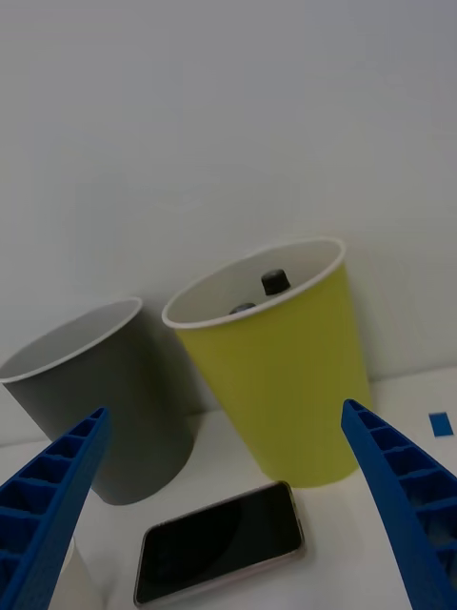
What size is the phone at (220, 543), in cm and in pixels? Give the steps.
Physical size ≈ 16.1 cm
Edge pixels: (137, 574), (297, 515)
Size in the image = sqrt((297 - 137)^2 + (574 - 515)^2) = 171 px
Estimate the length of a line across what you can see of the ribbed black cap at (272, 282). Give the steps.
Physical size ≈ 3.0 cm
Edge pixels: (263, 286), (286, 277)
Size in the image = sqrt((286 - 263)^2 + (286 - 277)^2) = 25 px
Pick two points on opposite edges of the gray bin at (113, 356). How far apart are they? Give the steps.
Physical size ≈ 27.6 cm
Edge pixels: (62, 325), (147, 495)
Size in the image = sqrt((147 - 62)^2 + (495 - 325)^2) = 190 px
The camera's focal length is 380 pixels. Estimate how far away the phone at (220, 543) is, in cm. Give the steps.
Distance = focal length * physical size / size in the image = 380 * 16.1 / 171 = 35.8 cm
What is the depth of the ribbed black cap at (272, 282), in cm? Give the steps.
Distance = focal length * physical size / size in the image = 380 * 3.0 / 25 = 45.6 cm
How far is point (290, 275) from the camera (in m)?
0.48
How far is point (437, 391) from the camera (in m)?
0.46
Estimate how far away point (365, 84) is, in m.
0.39
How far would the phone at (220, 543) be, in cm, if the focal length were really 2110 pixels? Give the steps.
Distance = focal length * physical size / size in the image = 2110 * 16.1 / 171 = 198.7 cm
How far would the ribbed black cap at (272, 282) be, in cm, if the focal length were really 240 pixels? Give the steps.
Distance = focal length * physical size / size in the image = 240 * 3.0 / 25 = 28.8 cm
